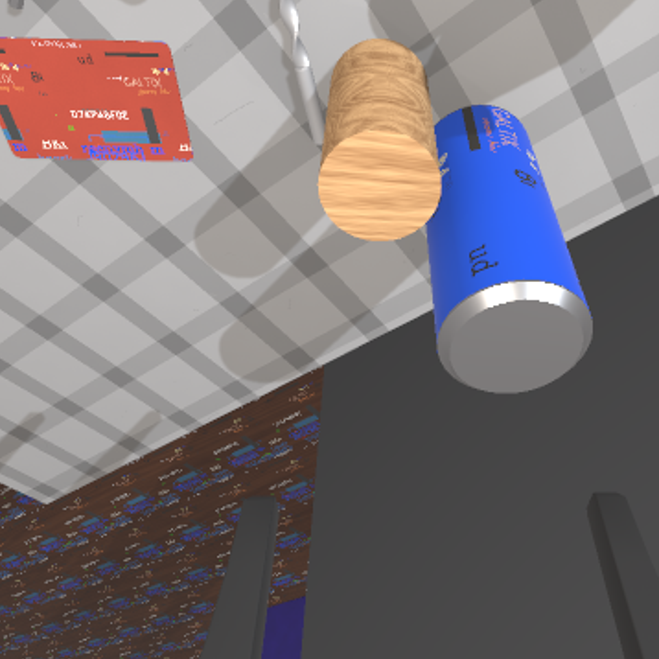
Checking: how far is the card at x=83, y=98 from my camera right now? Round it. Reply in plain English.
The camera is 0.30 m from the card at x=83, y=98.
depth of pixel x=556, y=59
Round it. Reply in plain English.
About 0.27 m.
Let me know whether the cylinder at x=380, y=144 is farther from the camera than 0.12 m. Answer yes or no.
yes
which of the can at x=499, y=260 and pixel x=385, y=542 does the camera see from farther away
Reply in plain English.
Farther: pixel x=385, y=542
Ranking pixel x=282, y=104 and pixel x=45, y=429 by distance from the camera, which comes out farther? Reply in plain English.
That's pixel x=45, y=429.
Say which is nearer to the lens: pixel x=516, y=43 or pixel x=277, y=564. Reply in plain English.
Looks like pixel x=516, y=43.
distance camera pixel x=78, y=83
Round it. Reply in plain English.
Around 0.29 m.
